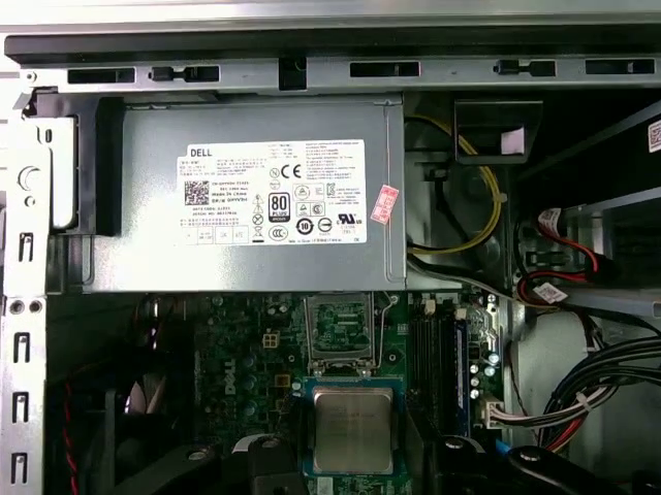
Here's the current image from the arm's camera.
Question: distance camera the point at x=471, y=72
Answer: Maybe 15.9 centimetres.

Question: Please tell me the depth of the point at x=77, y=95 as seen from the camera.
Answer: It's roughly 16.0 centimetres from the lens.

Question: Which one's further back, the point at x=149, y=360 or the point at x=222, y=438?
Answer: I think the point at x=222, y=438.

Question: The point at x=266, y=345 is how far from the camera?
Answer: About 30.6 centimetres from the camera.

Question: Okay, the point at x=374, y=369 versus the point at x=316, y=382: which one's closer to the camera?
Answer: The point at x=316, y=382.

